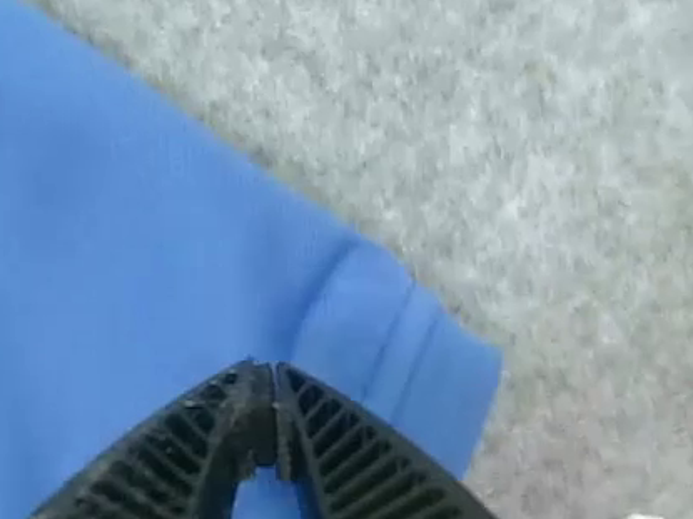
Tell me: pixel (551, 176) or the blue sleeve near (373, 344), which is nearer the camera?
The closer one is the blue sleeve near (373, 344).
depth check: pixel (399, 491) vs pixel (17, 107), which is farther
Pixel (17, 107), it's more distant.
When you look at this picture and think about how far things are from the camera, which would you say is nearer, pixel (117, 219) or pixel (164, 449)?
The closer one is pixel (164, 449).
